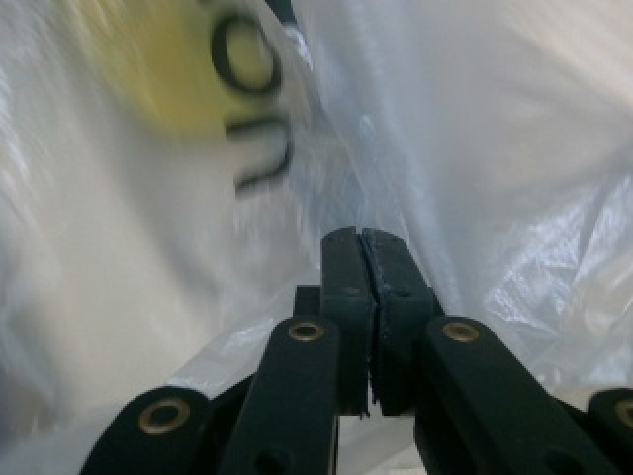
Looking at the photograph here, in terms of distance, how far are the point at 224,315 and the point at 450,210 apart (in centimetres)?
13.5

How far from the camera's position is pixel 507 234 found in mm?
214

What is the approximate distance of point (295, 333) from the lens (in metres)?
0.074

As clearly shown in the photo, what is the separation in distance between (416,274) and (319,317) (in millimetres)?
23

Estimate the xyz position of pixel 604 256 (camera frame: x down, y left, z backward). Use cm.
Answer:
(0.9, -14.0, -20.6)

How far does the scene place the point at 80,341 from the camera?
0.245 m

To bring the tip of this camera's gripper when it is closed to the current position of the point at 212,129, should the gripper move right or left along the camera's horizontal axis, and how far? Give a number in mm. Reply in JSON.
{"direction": "left", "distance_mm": 69}

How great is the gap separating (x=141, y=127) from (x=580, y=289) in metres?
0.252

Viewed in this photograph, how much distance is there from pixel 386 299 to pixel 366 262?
17 mm

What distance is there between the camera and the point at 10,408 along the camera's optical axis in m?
0.251

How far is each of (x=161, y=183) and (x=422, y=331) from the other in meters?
0.209

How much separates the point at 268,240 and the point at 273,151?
50 millimetres

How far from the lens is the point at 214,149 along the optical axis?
246mm

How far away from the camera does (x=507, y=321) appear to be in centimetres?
20.7

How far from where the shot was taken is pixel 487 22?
0.228m

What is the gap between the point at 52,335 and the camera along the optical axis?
0.246 metres

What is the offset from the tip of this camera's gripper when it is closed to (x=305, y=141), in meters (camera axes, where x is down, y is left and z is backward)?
(-0.059, 0.016, -0.122)

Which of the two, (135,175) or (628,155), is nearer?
(628,155)

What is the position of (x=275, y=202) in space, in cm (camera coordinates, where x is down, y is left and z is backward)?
(-1.9, 2.2, -23.8)

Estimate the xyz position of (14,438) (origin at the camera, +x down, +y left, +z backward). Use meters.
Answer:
(0.116, 0.175, -0.250)

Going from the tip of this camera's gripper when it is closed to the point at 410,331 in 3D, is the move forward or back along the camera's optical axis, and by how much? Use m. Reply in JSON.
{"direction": "back", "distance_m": 0.033}

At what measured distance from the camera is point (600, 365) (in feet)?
0.660

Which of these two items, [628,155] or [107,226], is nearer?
[628,155]

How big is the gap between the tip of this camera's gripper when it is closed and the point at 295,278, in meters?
0.123

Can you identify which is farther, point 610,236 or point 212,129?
point 212,129
